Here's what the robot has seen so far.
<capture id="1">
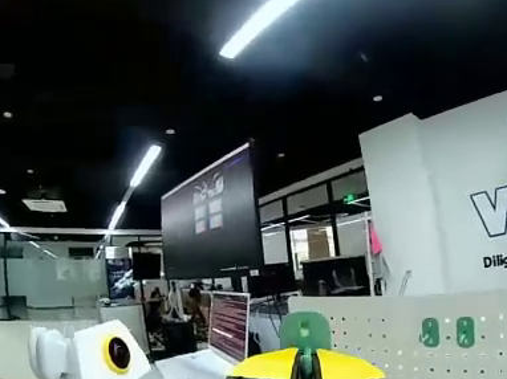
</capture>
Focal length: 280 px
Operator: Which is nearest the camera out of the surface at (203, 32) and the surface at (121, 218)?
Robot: the surface at (203, 32)
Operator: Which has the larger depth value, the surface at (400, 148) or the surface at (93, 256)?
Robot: the surface at (93, 256)
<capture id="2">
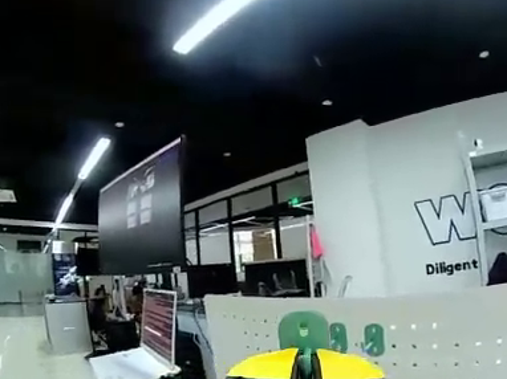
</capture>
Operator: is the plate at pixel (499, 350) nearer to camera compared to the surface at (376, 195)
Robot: yes
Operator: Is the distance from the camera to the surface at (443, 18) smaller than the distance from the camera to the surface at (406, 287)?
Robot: yes
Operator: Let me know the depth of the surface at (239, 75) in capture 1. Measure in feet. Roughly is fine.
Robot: 8 feet
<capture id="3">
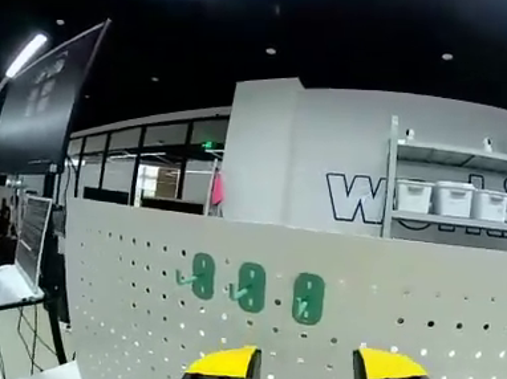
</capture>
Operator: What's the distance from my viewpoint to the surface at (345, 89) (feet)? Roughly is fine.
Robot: 9 feet
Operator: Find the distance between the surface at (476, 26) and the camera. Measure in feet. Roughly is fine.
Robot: 5 feet
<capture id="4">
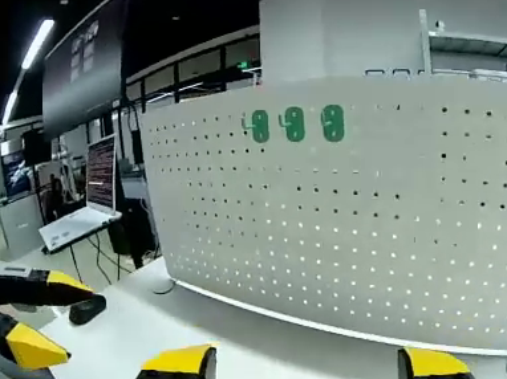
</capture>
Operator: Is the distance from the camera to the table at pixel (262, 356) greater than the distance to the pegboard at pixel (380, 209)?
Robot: yes
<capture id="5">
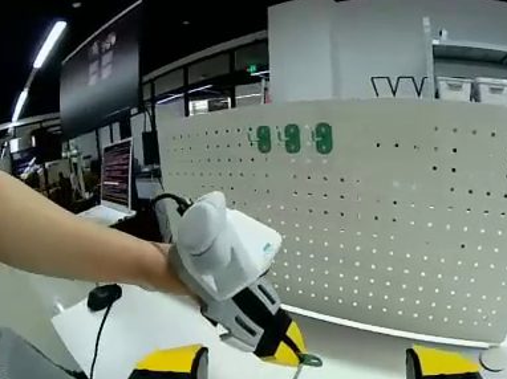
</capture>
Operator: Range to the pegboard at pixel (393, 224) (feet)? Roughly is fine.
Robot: 1 foot
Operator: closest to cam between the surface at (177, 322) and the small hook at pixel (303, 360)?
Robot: the small hook at pixel (303, 360)
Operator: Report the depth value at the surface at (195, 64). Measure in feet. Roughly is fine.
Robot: 15 feet
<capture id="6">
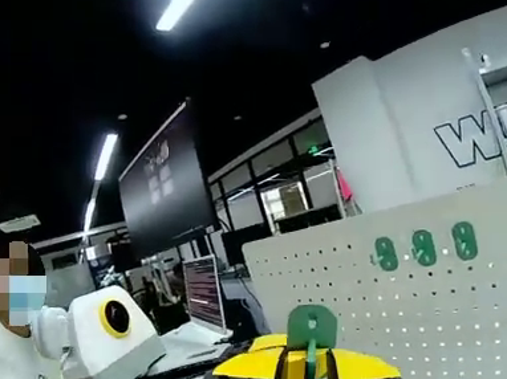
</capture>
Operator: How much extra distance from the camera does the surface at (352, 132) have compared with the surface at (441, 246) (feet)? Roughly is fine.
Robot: 8 feet
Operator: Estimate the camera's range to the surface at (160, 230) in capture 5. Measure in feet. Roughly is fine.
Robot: 9 feet
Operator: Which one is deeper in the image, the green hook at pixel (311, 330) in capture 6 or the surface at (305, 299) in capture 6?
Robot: the surface at (305, 299) in capture 6
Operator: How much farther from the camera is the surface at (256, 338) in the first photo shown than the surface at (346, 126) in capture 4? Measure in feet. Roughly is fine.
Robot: 7 feet
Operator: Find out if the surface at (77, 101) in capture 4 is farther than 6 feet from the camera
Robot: no
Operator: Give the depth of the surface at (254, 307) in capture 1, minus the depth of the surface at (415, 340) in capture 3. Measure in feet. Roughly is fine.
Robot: 9 feet
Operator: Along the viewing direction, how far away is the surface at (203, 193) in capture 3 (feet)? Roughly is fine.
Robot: 13 feet
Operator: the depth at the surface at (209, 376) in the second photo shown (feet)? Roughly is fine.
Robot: 7 feet
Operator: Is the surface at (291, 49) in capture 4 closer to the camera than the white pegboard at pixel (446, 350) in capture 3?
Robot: no
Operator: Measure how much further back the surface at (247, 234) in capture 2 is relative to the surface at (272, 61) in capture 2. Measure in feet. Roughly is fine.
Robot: 8 feet
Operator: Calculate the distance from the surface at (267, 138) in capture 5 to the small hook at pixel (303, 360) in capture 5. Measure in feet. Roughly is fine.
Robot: 1 foot
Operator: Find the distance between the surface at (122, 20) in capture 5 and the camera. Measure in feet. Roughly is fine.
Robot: 2 feet
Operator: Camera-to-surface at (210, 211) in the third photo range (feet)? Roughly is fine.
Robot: 9 feet
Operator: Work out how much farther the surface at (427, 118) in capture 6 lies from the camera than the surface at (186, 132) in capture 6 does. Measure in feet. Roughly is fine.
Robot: 5 feet
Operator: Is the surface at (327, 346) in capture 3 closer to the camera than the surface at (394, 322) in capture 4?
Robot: yes
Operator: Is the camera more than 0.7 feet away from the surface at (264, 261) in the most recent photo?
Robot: yes
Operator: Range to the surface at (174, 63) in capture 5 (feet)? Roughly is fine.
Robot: 16 feet
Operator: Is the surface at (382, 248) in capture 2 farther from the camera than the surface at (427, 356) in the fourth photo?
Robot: yes
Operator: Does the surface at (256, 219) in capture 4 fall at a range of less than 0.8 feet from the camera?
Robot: no
